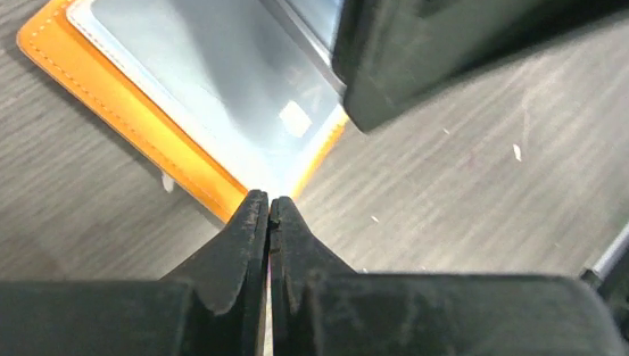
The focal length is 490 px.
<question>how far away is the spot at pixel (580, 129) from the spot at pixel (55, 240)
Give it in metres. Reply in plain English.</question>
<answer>From the spot at pixel (55, 240) to the spot at pixel (580, 129) it is 0.280 m.</answer>
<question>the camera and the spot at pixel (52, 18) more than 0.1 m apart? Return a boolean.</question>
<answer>True</answer>
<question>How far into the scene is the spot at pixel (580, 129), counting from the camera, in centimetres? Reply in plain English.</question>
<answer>The spot at pixel (580, 129) has a depth from the camera of 29.4 cm.</answer>
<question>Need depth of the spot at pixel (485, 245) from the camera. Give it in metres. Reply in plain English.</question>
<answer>The spot at pixel (485, 245) has a depth from the camera of 0.259 m.</answer>
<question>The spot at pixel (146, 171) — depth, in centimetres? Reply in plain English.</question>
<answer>Relative to the camera, the spot at pixel (146, 171) sits at a depth of 16.1 cm.</answer>
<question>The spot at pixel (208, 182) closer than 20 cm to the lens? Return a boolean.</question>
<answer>True</answer>
